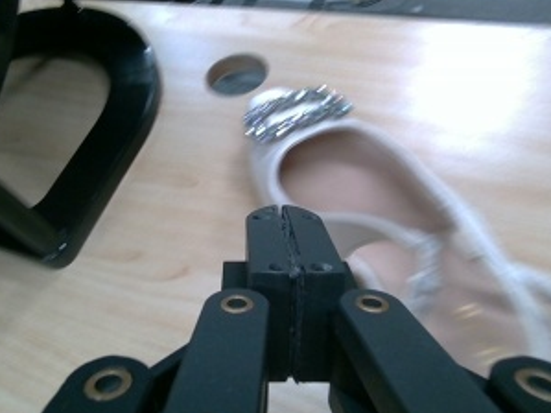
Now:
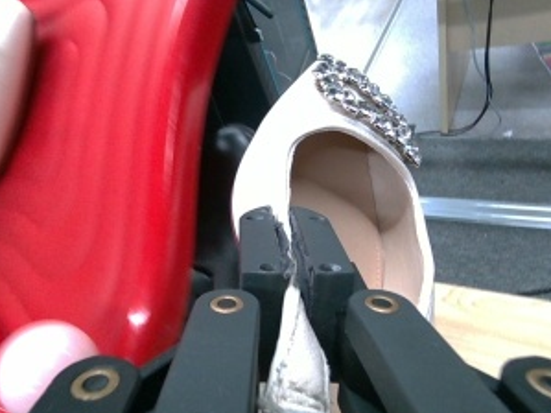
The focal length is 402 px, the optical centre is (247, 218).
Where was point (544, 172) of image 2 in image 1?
hidden
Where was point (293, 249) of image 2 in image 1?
moved
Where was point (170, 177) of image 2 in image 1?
out of view
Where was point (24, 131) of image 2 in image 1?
out of view
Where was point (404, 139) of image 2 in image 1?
moved
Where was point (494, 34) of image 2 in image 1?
out of view
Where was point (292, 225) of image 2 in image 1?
moved
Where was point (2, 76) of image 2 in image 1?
out of view
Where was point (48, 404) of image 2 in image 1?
on the gripper
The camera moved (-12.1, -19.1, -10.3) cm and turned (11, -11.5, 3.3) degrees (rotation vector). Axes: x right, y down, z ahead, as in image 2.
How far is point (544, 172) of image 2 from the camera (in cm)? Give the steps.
Match in image 1: hidden, so can't triangulate
Depth ≈ 126.9 cm
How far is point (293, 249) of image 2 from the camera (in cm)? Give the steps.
Match in image 1: it moved, so can't triangulate
Depth ≈ 9.6 cm
